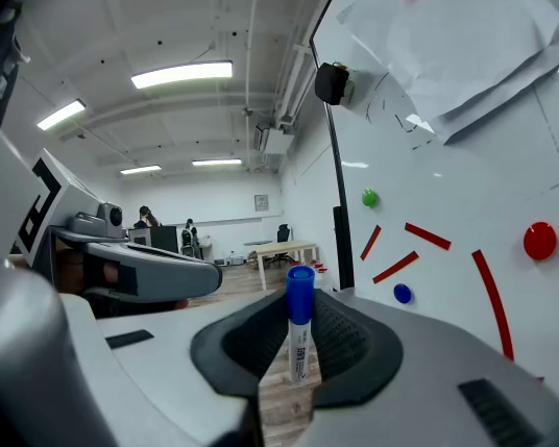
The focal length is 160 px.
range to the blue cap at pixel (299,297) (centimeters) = 10
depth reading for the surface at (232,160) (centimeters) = 389
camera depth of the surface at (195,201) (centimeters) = 465
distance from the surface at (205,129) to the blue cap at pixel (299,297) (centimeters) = 415
